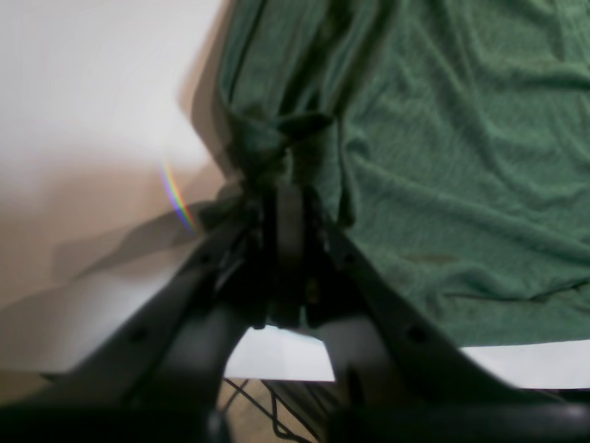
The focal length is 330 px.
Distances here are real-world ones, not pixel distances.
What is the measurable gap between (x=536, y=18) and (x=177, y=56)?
256 millimetres

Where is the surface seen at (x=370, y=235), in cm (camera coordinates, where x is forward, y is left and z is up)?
(17.5, -3.9, -0.8)

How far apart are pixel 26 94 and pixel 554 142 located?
0.309 meters

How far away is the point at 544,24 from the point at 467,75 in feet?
0.369

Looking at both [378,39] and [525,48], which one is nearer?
[378,39]

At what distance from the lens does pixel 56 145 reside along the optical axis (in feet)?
0.348

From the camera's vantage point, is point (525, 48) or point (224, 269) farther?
point (525, 48)

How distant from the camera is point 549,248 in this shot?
234mm

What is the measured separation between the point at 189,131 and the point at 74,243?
5.8 cm

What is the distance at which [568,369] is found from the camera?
29.5cm

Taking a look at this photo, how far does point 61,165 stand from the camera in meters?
0.107

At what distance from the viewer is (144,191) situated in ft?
0.395

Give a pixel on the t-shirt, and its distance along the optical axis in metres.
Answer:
[485, 172], 0.208 metres

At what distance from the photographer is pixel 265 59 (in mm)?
146

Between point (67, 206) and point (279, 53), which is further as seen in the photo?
point (279, 53)

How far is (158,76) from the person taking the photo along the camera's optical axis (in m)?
0.123

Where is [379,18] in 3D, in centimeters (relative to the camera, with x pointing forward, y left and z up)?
(17.8, -4.4, 10.6)

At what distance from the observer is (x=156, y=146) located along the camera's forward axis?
0.123 meters
